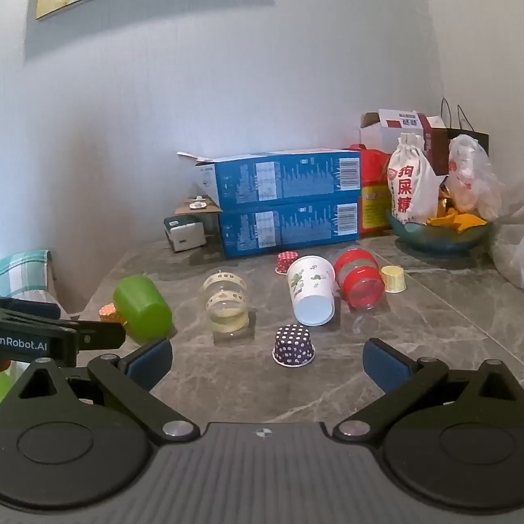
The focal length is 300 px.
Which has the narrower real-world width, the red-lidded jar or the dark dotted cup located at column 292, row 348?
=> the dark dotted cup
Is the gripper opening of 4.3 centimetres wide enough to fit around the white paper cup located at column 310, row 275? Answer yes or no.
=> no
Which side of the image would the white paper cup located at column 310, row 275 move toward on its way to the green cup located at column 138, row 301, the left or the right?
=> left
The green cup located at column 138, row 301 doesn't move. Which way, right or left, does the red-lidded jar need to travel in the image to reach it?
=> left
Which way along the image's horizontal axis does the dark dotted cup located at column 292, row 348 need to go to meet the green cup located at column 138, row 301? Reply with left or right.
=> left
